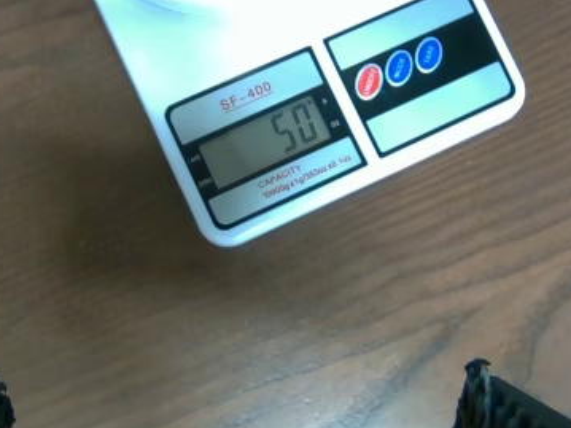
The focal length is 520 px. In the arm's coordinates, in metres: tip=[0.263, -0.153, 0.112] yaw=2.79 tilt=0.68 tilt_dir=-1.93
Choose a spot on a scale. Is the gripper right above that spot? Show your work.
Scale: pixel (315, 54)
Spot straight below the gripper: (232, 368)
Gap right in the image ≈ 0.034 m
Gap up in the image ≈ 0.128 m
Image right, in the arm's axes = (cos(yaw), sin(yaw)) = (cos(2.79), sin(2.79)) = (-0.939, 0.344)
Image up, in the arm's axes = (-sin(yaw), cos(yaw)) = (-0.344, -0.939)
Move = gap right · image right + gap up · image up = 0.034 · (-0.939, 0.344) + 0.128 · (-0.344, -0.939) = (-0.076, -0.108) m
Target = tip + move = (0.263, -0.153) + (-0.076, -0.108) = (0.187, -0.261) m
Distance to move = √((-0.076)² + (-0.108)²) = 0.132 m
Lined up (within 0.02 m)? 0.132 ≥ 0.02, so no
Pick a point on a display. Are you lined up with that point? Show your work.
Display: pixel (287, 132)
Spot straight below the gripper: (232, 368)
Gap right in the image ≈ 0.022 m
Gap up in the image ≈ 0.094 m
Image right, in the arm's axes = (cos(yaw), sin(yaw)) = (cos(2.79), sin(2.79)) = (-0.939, 0.344)
Image up, in the arm's axes = (-sin(yaw), cos(yaw)) = (-0.344, -0.939)
Move = gap right · image right + gap up · image up = 0.022 · (-0.939, 0.344) + 0.094 · (-0.344, -0.939) = (-0.053, -0.081) m
Target = tip + move = (0.263, -0.153) + (-0.053, -0.081) = (0.210, -0.234) m
Distance to move = √((-0.053)² + (-0.081)²) = 0.097 m
Lined up (within 0.02 m)? 0.097 ≥ 0.02, so no
